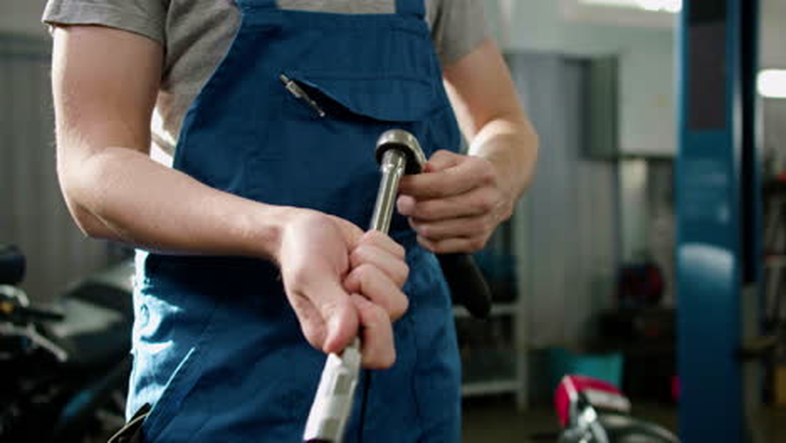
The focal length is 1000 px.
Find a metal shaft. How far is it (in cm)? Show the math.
Location: (388, 190)
Edge pixels: (378, 230), (397, 150)
Apparent size = sqrt((397 - 378)**2 + (230 - 150)**2) = 82 px
Real size ~ 8.9 cm
Distance from the camera = focal length * real size / apparent size = 1000 * 8.9 / 82 = 108.5 cm
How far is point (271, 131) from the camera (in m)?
1.18
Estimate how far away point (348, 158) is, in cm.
120.4
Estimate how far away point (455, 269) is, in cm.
138.1
